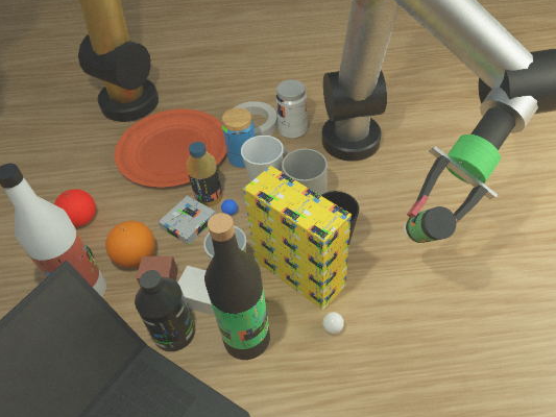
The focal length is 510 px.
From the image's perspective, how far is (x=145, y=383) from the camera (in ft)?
2.576

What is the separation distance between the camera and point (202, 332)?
0.847 m

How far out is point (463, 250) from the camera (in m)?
0.917

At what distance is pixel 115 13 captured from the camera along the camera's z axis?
1.053 meters

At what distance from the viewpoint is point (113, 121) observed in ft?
3.976

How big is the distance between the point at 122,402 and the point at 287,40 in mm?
1017

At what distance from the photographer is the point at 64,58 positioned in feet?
4.580

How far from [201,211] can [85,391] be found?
14.61 inches

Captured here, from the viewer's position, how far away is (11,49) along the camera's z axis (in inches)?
56.71

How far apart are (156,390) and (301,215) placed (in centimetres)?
34.2

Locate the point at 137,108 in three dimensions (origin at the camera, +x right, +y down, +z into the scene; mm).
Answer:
(-326, -231, 1187)

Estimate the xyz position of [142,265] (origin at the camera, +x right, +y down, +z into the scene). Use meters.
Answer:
(-0.232, 0.097, 0.885)

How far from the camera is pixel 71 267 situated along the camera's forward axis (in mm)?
746

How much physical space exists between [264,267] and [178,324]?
0.200 meters

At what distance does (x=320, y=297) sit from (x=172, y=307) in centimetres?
23.8

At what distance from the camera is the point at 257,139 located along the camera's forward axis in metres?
1.000

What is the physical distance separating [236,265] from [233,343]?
0.179 m

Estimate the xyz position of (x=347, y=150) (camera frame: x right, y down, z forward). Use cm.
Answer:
(14.6, -12.1, 105.6)
